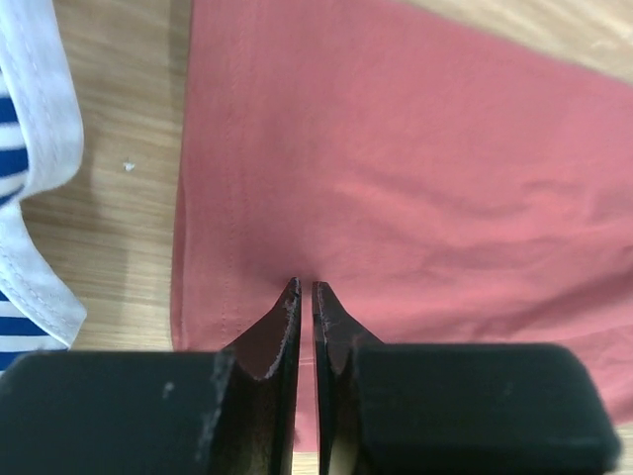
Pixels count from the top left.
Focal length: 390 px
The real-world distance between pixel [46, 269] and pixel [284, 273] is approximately 0.090 m.
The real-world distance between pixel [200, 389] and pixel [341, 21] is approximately 0.147 m.
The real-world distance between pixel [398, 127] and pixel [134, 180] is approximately 0.108 m.
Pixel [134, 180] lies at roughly 0.144 m from the camera.
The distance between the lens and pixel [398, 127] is 0.166 m.
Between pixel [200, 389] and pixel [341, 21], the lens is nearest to pixel [200, 389].
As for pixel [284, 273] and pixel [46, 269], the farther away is pixel [284, 273].
